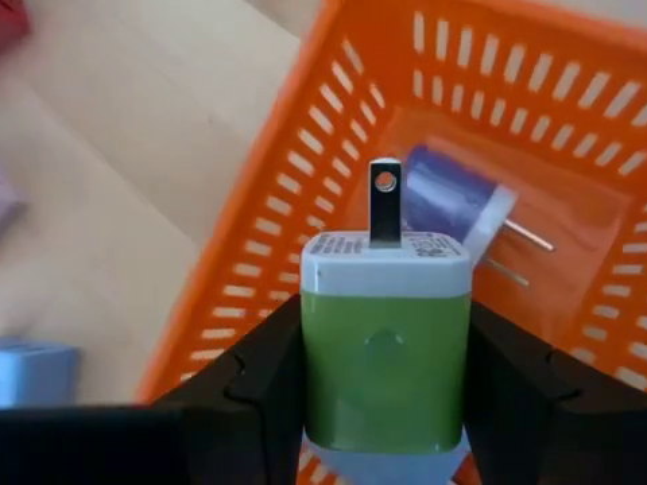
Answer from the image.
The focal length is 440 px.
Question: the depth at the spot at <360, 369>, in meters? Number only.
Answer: 0.079

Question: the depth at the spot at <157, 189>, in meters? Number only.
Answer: 0.189

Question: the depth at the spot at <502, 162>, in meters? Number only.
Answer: 0.149

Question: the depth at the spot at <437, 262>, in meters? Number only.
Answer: 0.077

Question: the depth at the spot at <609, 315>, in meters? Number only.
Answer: 0.126

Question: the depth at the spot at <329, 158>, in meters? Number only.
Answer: 0.141

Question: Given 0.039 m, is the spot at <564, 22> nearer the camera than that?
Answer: No.

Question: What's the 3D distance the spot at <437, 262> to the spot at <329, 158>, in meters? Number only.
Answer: 0.073

